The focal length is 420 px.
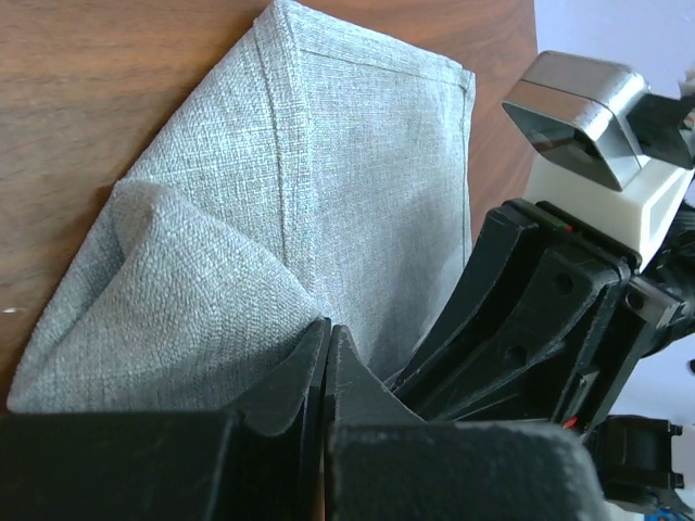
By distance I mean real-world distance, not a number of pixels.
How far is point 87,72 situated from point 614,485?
547 millimetres

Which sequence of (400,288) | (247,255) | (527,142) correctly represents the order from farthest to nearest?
(527,142)
(400,288)
(247,255)

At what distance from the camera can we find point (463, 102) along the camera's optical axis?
11.25 inches

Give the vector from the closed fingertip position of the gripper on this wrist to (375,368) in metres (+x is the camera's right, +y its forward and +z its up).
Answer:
(0.018, 0.061, -0.027)

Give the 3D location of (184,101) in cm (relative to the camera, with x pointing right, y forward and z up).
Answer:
(-5.0, 12.3, 4.8)

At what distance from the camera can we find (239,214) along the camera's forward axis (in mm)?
130

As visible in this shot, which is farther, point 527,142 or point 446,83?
point 527,142

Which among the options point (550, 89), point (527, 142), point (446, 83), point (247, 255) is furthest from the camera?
point (527, 142)

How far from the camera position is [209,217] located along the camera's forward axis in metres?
0.112

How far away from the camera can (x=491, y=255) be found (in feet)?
0.582

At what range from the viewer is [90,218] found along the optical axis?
4.06 inches

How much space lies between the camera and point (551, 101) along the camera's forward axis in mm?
138

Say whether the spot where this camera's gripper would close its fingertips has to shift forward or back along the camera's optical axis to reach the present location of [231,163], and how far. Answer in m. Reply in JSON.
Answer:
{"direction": "back", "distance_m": 0.022}

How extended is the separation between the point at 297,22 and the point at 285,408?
13.3 centimetres

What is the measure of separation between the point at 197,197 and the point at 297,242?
0.127 ft

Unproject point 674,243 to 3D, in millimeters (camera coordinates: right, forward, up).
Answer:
(146, 191, 9)

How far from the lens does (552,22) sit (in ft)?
1.759

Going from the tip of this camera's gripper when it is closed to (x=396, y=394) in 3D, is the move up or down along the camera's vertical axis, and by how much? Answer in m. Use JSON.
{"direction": "down", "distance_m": 0.032}

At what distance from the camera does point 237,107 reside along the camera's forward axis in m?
0.126

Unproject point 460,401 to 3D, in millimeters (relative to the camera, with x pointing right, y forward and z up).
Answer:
(42, 166, -54)

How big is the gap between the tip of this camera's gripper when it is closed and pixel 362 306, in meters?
0.050

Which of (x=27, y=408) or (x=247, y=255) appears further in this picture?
(x=247, y=255)

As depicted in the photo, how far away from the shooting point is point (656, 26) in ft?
1.601

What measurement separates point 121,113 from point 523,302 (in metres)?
0.144

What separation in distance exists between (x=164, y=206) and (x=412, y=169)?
155 mm

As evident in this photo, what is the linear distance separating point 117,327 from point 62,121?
0.163 ft

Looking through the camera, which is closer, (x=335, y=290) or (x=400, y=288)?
(x=335, y=290)
